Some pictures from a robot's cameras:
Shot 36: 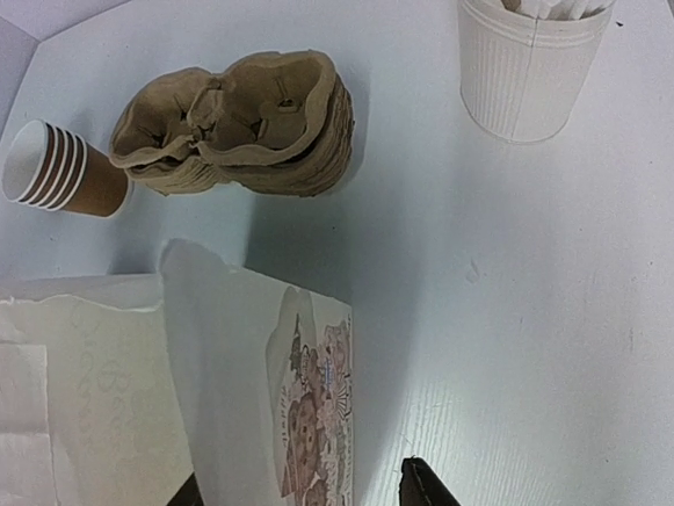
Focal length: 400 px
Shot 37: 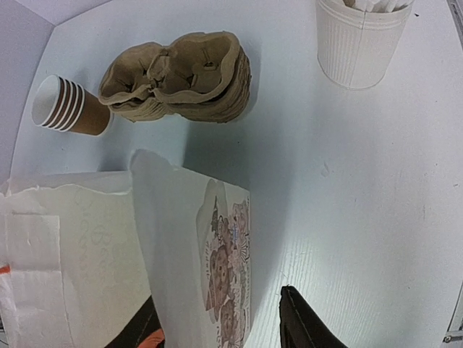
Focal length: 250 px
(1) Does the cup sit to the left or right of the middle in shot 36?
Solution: right
